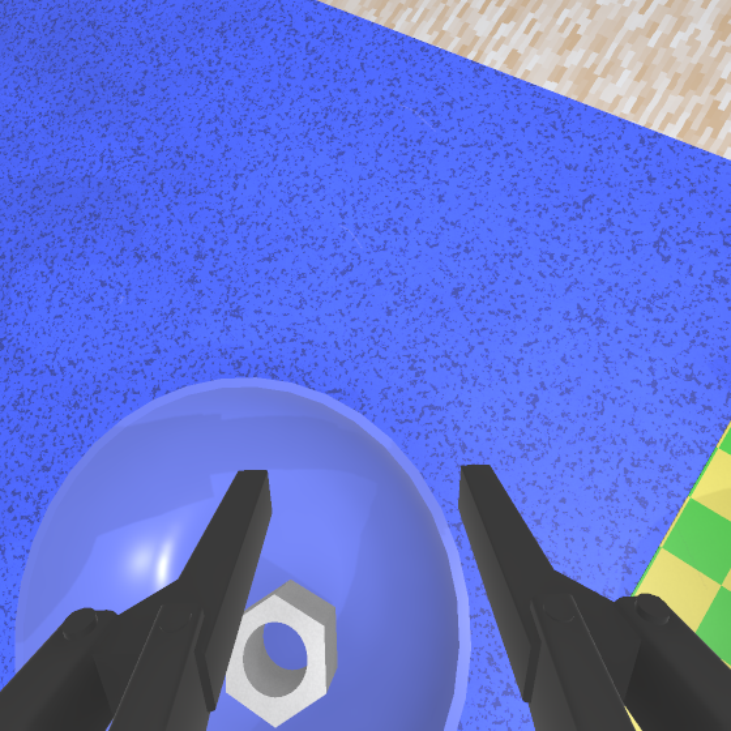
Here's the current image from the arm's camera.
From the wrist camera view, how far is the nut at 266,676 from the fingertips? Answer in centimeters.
Distance is 8.0 centimeters.
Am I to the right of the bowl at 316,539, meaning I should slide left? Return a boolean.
true
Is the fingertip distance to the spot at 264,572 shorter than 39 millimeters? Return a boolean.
false
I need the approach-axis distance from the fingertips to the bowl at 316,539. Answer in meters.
It's 0.030 meters.
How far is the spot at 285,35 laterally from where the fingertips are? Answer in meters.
Looks like 0.037 meters to the left.
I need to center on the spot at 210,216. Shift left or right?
It's left for the spot at 210,216.
